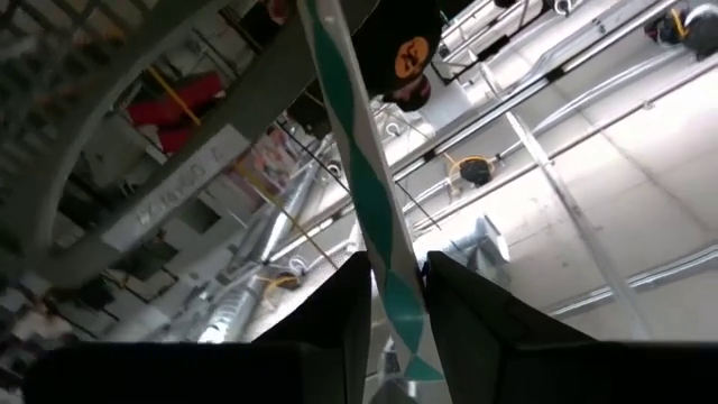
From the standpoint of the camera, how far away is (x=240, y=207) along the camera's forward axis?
13.246 feet

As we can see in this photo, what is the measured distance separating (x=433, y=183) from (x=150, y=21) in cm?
373.6

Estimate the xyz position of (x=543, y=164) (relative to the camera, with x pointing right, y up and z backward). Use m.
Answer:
(1.604, 0.363, -3.194)

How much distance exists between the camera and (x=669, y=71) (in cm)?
318.6

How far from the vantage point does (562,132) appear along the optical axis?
343.2cm

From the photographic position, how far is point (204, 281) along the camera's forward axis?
547.5 centimetres

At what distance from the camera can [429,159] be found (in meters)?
3.723

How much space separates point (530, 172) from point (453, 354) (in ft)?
12.079

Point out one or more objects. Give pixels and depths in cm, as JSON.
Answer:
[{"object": "teal-and-white striped handle", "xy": [376, 213], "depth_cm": 9.9}]

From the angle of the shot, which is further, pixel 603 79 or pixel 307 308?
pixel 603 79

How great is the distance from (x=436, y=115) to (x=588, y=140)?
137.4cm

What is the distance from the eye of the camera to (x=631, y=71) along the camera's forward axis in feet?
10.951

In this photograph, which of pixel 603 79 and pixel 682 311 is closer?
pixel 682 311

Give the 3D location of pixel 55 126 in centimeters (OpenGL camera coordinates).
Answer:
(-15.0, 3.9, -17.6)

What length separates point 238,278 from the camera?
5.286 meters

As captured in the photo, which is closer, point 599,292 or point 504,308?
point 504,308

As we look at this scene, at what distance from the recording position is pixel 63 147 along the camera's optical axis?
0.602ft

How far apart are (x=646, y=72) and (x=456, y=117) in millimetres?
1743
